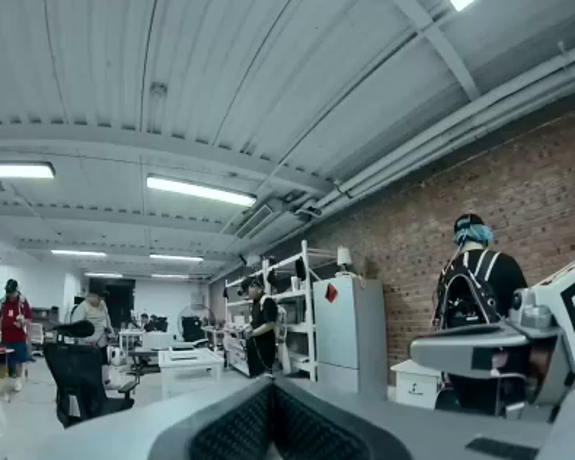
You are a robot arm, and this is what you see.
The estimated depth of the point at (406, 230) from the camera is 2145 mm.
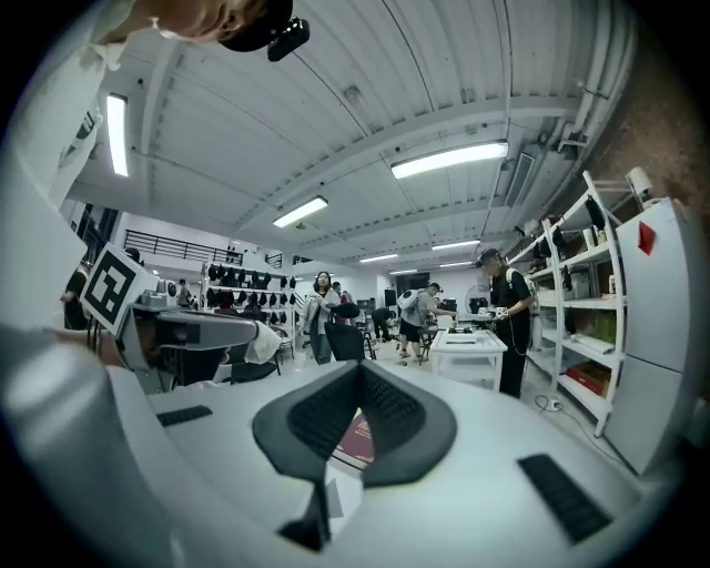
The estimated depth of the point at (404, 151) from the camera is 1665 mm.
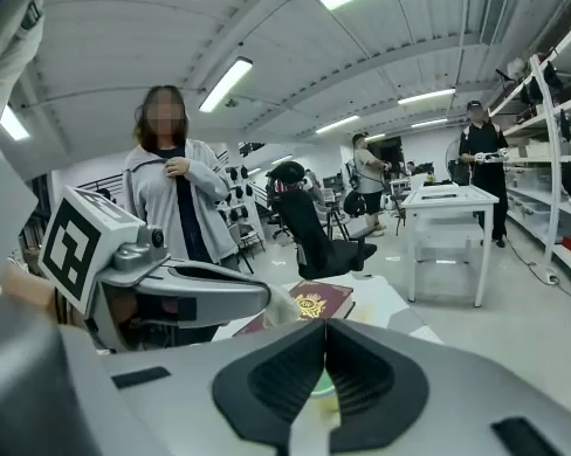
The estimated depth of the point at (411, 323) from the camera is 236 mm.
